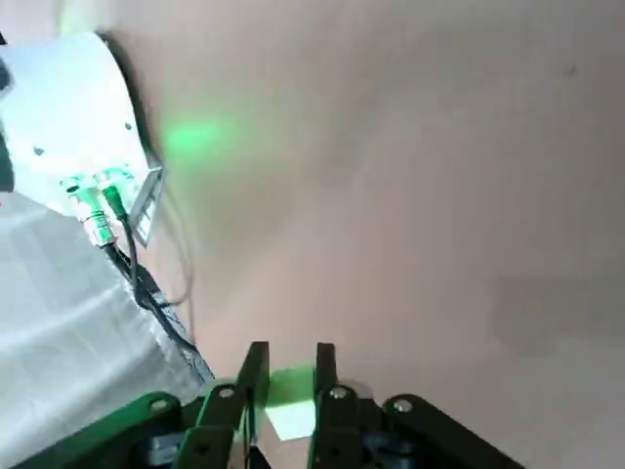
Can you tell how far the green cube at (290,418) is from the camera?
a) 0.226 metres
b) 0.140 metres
b) 0.140 metres
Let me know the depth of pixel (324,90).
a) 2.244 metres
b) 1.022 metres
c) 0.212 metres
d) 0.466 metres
c) 0.212 metres
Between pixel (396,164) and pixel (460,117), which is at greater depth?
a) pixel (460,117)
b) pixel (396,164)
b) pixel (396,164)
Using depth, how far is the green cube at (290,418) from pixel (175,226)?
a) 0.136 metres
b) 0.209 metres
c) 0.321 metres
c) 0.321 metres
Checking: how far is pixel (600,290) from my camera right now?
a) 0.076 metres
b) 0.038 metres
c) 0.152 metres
c) 0.152 metres
